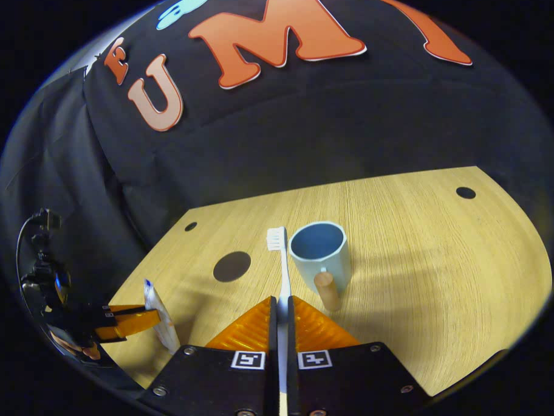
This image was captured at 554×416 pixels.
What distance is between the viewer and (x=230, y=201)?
30.71 inches

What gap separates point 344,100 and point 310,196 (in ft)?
1.101

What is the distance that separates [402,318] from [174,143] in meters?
0.834

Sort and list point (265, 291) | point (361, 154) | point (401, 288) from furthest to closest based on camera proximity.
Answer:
point (361, 154), point (265, 291), point (401, 288)

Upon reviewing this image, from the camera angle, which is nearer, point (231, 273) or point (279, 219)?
point (231, 273)

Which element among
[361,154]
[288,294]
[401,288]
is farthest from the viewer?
[361,154]

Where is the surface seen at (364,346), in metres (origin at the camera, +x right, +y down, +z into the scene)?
(0.040, 0.070, 0.060)

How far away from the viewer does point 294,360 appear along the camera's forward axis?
0.060m

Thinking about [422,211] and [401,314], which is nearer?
[401,314]

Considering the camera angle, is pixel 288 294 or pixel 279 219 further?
pixel 279 219

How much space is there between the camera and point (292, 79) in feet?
1.220

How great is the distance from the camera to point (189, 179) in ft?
2.441

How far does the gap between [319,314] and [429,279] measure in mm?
254

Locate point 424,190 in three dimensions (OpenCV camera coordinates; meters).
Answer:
(0.387, -0.058, 0.403)

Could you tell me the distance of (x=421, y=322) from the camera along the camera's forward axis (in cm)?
17.1

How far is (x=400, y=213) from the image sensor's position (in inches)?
14.96

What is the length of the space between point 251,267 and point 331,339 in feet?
1.177

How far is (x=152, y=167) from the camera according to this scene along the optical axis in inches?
28.40

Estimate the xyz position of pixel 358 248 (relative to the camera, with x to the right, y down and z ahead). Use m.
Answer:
(0.160, 0.089, 0.354)

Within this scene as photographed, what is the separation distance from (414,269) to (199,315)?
1.406ft

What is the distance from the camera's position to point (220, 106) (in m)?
0.471

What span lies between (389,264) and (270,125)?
0.471 m

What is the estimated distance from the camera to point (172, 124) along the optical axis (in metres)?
0.550
